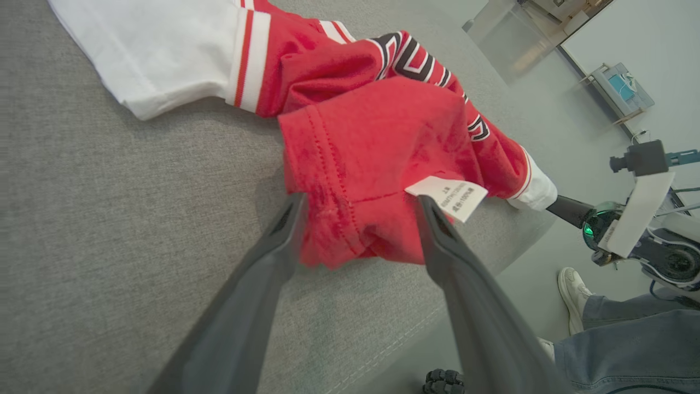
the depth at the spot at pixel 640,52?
~244.0 cm
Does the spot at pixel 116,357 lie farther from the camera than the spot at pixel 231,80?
no
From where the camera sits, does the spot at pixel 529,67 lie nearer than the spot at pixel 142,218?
no
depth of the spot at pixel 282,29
~14.5 cm
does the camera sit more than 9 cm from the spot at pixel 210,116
yes
